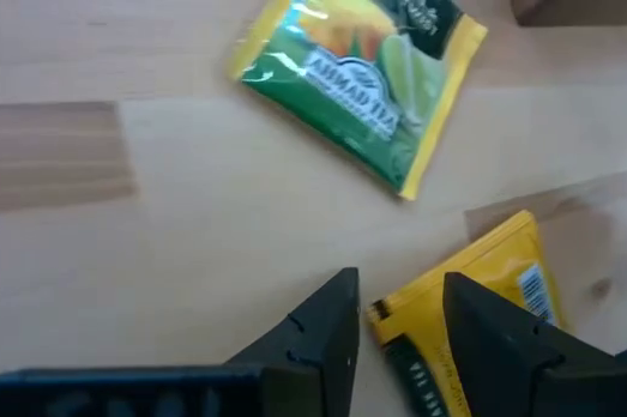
> Estimate the left/right move needed to align the gripper with the barcode. Measure in centimetres.
Right: 5 cm
> What's the camera depth reading for the barcode? Measure in centimetres.
About 14 cm
